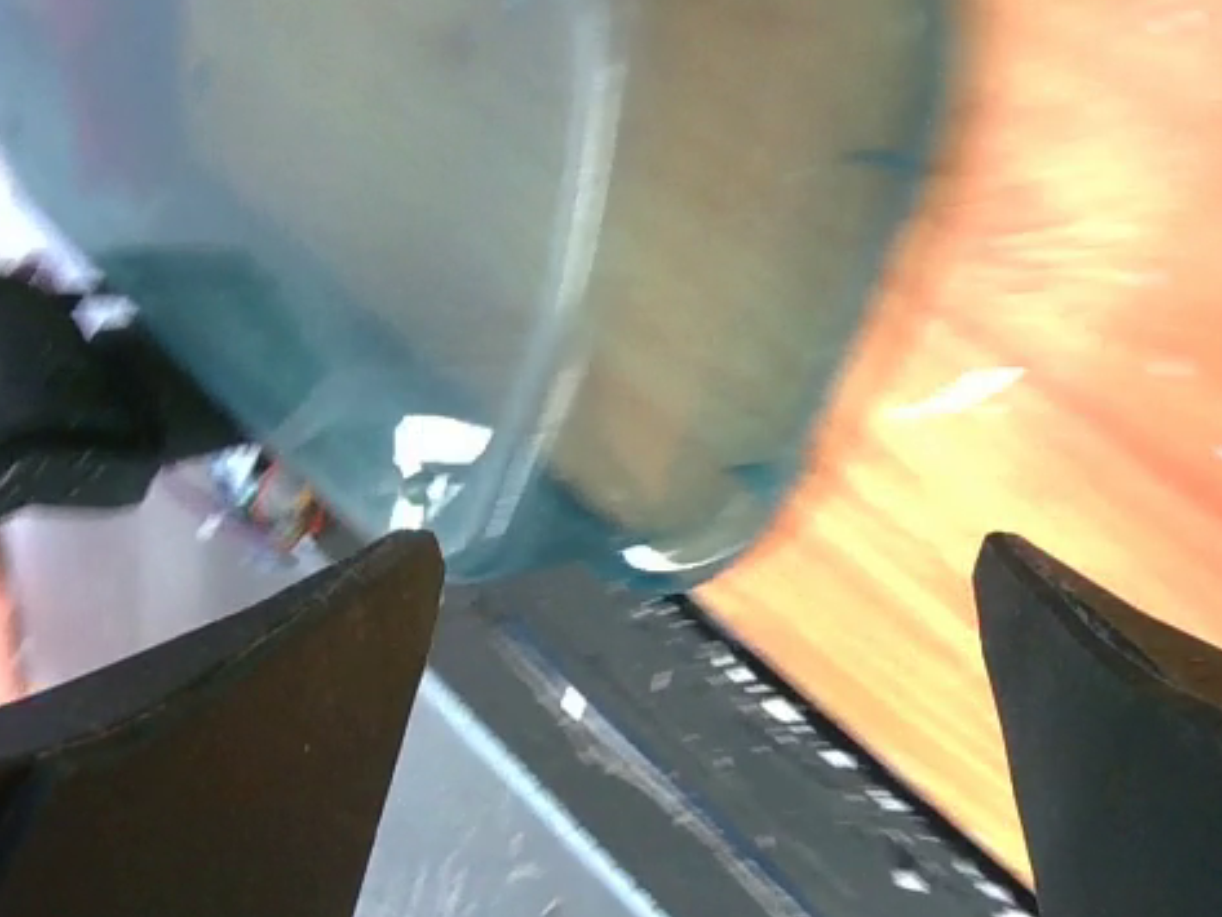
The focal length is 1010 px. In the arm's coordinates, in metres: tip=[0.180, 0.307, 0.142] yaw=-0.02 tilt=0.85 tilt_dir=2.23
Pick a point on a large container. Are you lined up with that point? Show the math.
Large container: pixel (499, 138)
Spot straight below the gripper: (1019, 408)
Error right in the picture ≈ -0.184 m
Error up in the picture ≈ 0.069 m
Picture right, in the arm's axes = (cos(yaw), sin(yaw)) = (cos(-0.02), sin(-0.02)) = (1.000, -0.020)
Picture up, in the arm's axes = (-sin(yaw), cos(yaw)) = (0.020, 1.000)
Move = error right * picture right + error up * picture up = -0.184 * (1.000, -0.020) + 0.069 * (0.020, 1.000) = (-0.183, 0.073) m
Goal = tip + move = (0.180, 0.307) + (-0.183, 0.073) = (-0.003, 0.380) m
Length of the move = sqrt((-0.183)^2 + 0.073^2) = 0.197 m
Lined up (within 0.02 m)? 0.197 >= 0.02, so no
